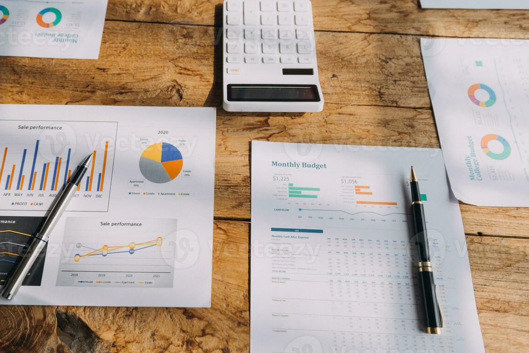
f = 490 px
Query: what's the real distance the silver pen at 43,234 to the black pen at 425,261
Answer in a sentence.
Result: My estimate is 33.4 cm.
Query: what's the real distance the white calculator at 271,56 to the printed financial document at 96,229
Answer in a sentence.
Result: My estimate is 24.1 cm.
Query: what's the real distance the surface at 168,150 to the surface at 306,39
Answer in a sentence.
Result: My estimate is 18.3 cm.
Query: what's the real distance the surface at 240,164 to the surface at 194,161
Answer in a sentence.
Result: My estimate is 4.4 cm.
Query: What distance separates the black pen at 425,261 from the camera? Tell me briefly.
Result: Roughly 42.3 cm from the viewpoint.
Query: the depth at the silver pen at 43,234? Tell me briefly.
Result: Estimated at 43.1 cm.
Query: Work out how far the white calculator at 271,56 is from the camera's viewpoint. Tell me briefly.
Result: Close to 49.4 cm.
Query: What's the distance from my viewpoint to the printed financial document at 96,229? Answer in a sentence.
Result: It's 44.3 cm away.
